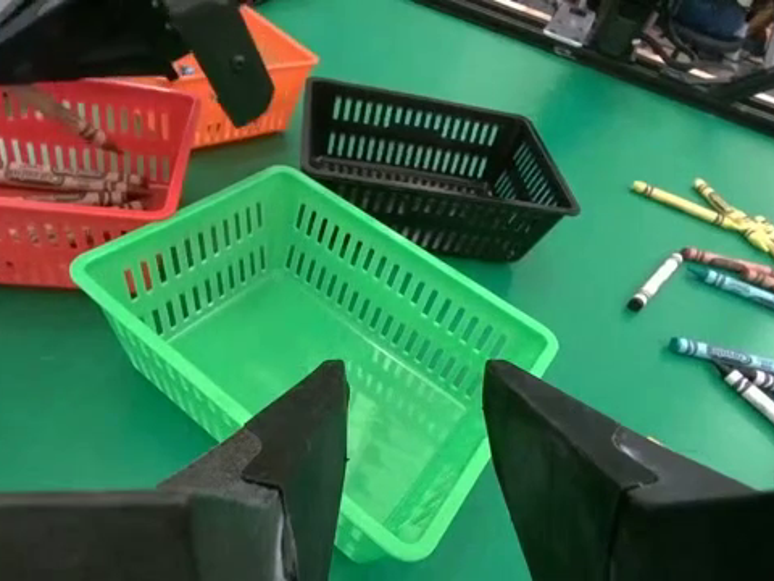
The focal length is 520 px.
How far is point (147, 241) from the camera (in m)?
0.21
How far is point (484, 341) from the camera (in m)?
0.25
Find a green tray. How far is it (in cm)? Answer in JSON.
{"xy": [315, 307], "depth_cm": 26.9}
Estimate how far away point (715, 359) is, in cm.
31.0
